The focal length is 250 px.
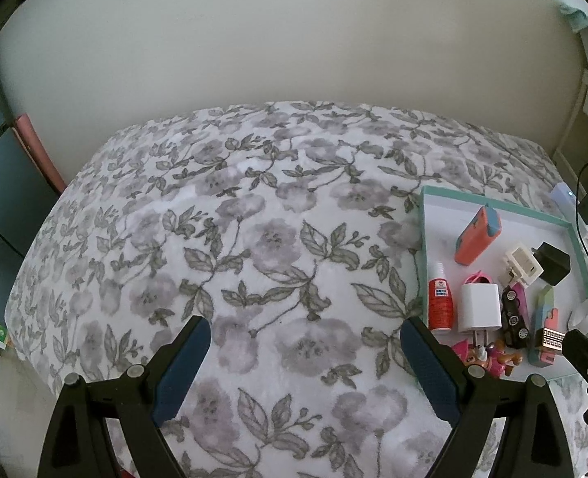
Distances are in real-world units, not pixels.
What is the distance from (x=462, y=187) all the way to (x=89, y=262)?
605 millimetres

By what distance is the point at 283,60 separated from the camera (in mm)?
464

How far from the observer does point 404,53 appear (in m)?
0.386

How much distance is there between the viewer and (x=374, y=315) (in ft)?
0.751

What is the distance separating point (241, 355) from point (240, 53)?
602mm

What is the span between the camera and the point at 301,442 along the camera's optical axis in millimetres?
167

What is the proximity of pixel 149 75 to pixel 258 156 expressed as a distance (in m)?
0.507

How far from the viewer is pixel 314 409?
0.604 ft

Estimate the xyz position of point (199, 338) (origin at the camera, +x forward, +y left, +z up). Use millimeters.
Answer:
(97, 41, -43)

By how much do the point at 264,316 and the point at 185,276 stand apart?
4.45 inches

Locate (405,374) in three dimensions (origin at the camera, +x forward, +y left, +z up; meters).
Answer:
(0.190, -0.101, -0.124)

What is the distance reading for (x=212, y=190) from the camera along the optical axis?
0.361 metres

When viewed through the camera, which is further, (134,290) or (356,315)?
(134,290)

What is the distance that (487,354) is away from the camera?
15.9cm

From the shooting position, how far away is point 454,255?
248mm

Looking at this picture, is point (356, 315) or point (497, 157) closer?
point (356, 315)

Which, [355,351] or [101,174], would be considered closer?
[355,351]

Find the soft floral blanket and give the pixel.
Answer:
[239, 223]
